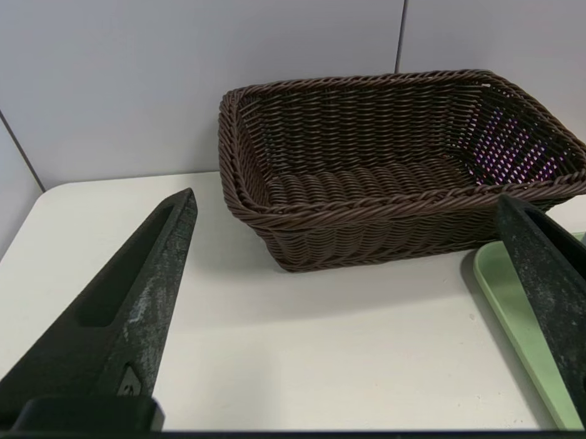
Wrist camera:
Q: Report the depth value at the brown basket near (371,161). Report lengths in millimeters.
A: 461 mm.
Q: What's the overall length of the brown basket near (371,161)? Report lengths in millimeters.
A: 296 mm.
